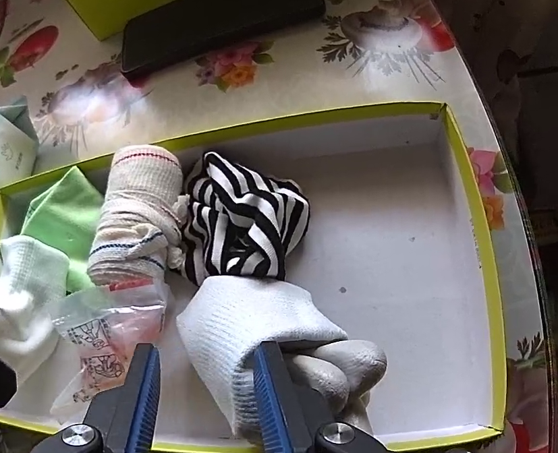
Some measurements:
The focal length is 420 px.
Of the two, the spot at pixel [262, 265] and the spot at pixel [345, 1], which is closest to the camera? Of the spot at pixel [262, 265] and the spot at pixel [345, 1], the lower depth value goes to the spot at pixel [262, 265].
Roughly how much farther back than the spot at pixel [285, 424] is the spot at pixel [456, 400] in m? In this image, the spot at pixel [456, 400] is behind the spot at pixel [285, 424] by roughly 0.084 m.
which of the spot at pixel [504, 354] and the spot at pixel [515, 52] does the camera see from farther away From the camera's viewpoint, the farther of the spot at pixel [504, 354] and the spot at pixel [515, 52] is the spot at pixel [515, 52].
What is the distance between the camera and the spot at pixel [160, 16] in m? The distance between the lens and the spot at pixel [160, 16] is 0.306 m.
Measure the straight-line distance from the spot at pixel [285, 424] to the spot at pixel [504, 354]. Give it in m. The 3D distance between the spot at pixel [285, 424] and the spot at pixel [504, 354] comes to 0.107 m.
Length of the straight line joining the spot at pixel [160, 16] and the spot at pixel [515, 52] in m? In the real scene, the spot at pixel [160, 16] and the spot at pixel [515, 52] are separated by 0.315 m, point to point.
